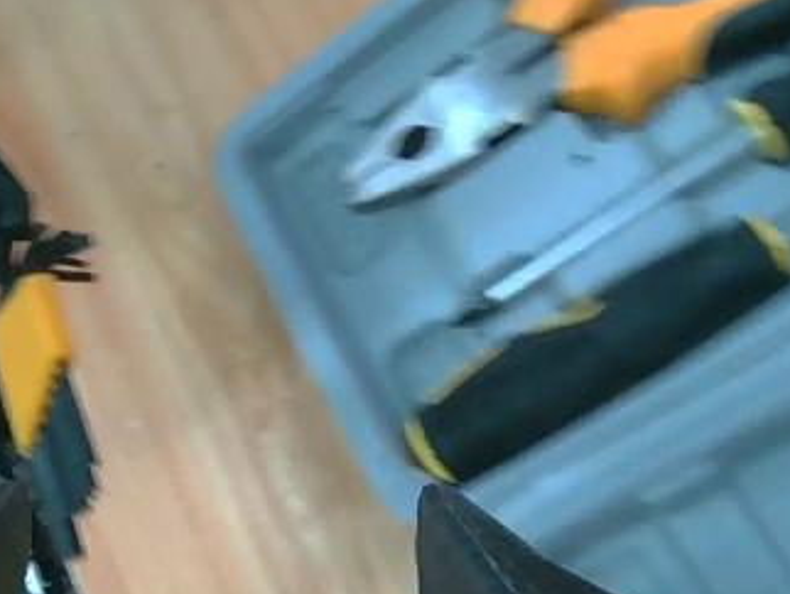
On which side, left or right, of the fingers is the pliers?
Answer: right
If the gripper moves 24 centimetres in the direction it points, is it still short of the pliers, or not?
Answer: no
